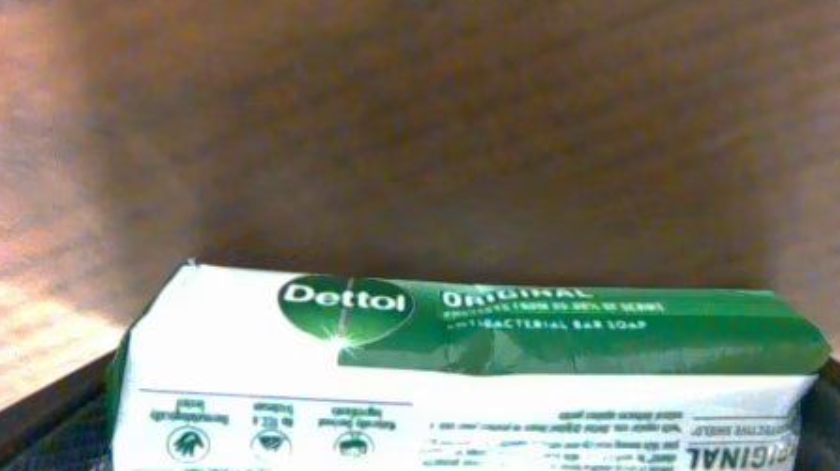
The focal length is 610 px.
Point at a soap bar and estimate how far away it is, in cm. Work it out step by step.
Position in the image: (320, 383)
Endpoints: (109, 379), (814, 379)
Size in pixels = 814 - 109 = 705 px
True size ~ 8.5 cm
Depth = focal length * true size / size in pixels = 610 * 8.5 / 705 = 7.4 cm
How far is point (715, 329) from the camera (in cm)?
7.7
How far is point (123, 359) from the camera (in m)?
0.070
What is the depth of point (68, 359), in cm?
10.1
